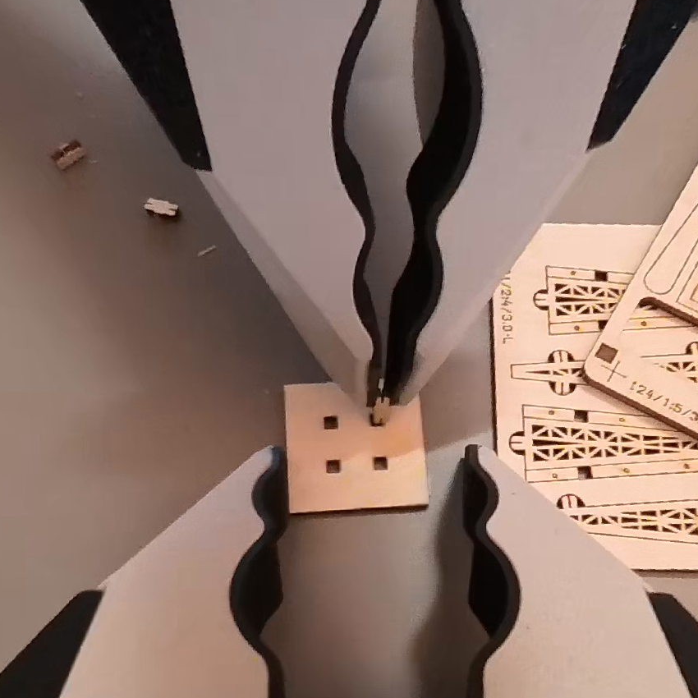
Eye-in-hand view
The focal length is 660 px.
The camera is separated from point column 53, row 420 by 6.4 inches.
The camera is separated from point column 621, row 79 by 4.2 inches.
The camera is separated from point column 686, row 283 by 6.6 inches.
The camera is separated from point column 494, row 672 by 2.8 inches.
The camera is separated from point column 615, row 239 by 7.1 inches.
